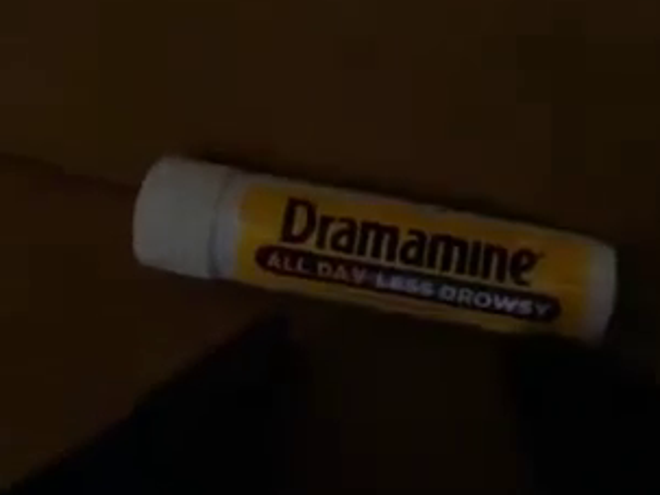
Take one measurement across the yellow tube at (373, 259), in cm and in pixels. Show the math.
Physical size ≈ 1.6 cm
Edges: (365, 307), (385, 197)
Size in pixels = √((385 - 365)² + (307 - 197)²) = 112 px
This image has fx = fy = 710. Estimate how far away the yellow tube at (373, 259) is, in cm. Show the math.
Depth = focal length × physical size / size in pixels = 710 × 1.6 / 112 = 10.1 cm
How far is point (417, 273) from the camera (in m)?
0.100
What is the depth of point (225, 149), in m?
0.112
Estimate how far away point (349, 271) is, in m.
0.101
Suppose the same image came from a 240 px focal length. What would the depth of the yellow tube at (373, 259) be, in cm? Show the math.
Depth = focal length × physical size / size in pixels = 240 × 1.6 / 112 = 3.4 cm
